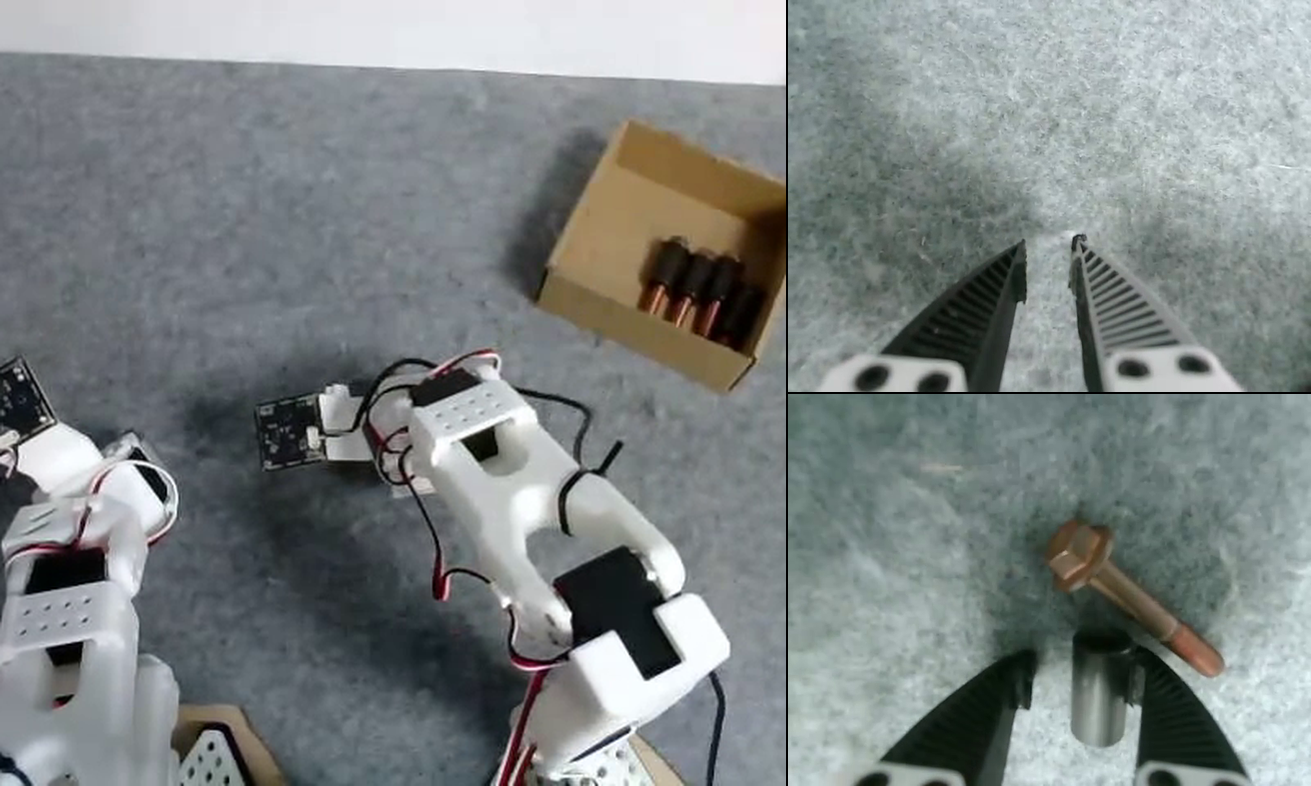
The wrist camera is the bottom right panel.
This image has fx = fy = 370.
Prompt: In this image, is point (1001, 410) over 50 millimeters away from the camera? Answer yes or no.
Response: yes

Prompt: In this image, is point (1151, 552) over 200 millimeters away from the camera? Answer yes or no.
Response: no

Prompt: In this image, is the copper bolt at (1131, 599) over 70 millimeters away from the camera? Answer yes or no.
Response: yes

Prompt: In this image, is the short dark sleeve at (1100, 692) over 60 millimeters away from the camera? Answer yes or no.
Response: yes

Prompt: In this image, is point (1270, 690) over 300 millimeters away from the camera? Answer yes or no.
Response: no

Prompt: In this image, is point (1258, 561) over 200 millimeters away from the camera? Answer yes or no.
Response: no

